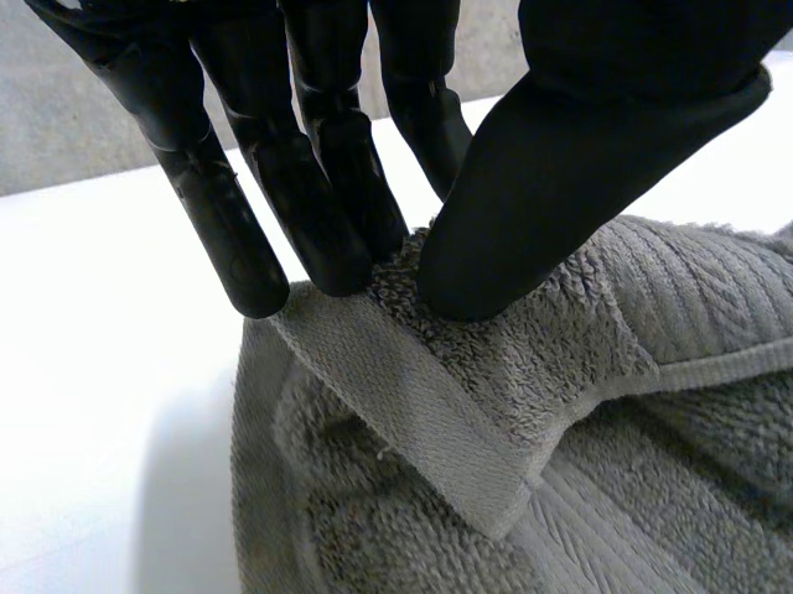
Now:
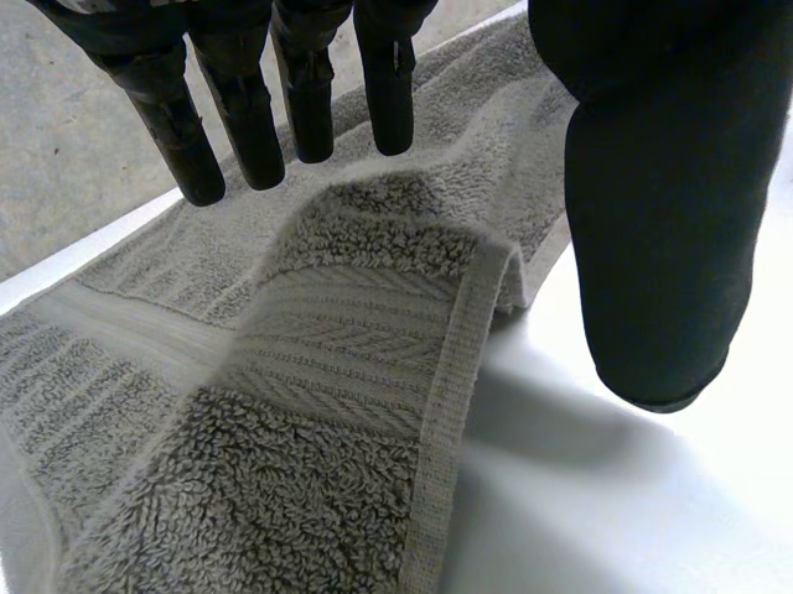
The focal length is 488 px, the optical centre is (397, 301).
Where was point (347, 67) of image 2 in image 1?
[511, 67]
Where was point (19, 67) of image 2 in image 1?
out of view
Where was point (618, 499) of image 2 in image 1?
out of view
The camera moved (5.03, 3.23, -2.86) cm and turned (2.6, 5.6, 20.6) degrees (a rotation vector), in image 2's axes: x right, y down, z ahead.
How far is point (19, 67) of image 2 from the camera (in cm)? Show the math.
In image 1: out of view, so can't triangulate
Estimated depth ≈ 53.9 cm
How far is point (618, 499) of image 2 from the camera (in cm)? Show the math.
In image 1: out of view, so can't triangulate
Estimated depth ≈ 20.0 cm
